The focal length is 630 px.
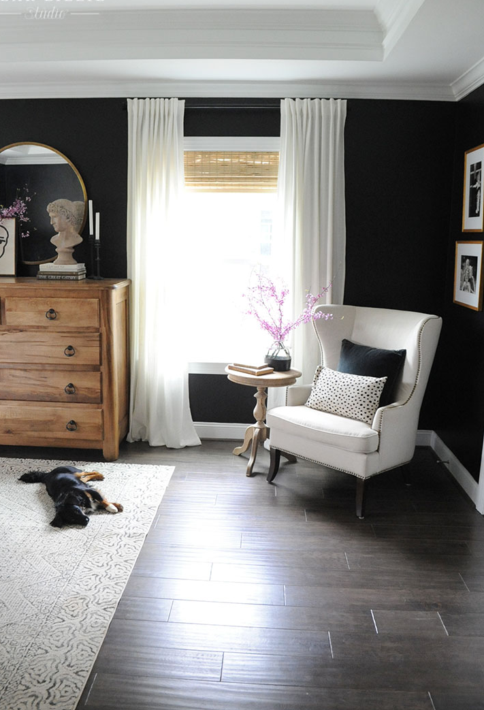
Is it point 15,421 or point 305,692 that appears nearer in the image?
point 305,692

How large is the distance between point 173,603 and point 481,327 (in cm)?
231

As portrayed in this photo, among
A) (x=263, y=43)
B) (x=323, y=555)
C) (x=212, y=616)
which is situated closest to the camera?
(x=212, y=616)

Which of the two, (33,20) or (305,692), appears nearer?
(305,692)

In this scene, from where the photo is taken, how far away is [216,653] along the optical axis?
2.27 metres

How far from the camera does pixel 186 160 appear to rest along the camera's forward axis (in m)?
4.34

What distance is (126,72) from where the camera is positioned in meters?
3.90

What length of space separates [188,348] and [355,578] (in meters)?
2.19

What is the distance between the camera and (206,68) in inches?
149

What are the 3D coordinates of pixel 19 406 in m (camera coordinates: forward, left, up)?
(4.09, 1.44, -0.33)

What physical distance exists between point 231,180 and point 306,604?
2857mm

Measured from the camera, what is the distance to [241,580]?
109 inches

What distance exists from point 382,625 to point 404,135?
3.14 metres

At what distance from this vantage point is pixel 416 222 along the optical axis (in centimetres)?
432

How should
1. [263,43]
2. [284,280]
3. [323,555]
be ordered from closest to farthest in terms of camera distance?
[323,555], [263,43], [284,280]

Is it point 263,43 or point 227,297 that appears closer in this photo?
point 263,43

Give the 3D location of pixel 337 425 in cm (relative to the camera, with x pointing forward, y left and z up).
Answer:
(352, -53, -39)

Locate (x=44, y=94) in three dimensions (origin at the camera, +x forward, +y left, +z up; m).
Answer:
(4.28, 1.33, 1.75)

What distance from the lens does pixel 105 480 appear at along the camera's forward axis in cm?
380

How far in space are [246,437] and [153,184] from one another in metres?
1.81

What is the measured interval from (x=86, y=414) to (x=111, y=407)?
171 millimetres

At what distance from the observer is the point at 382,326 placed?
3990 mm

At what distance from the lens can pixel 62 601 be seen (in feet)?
8.42
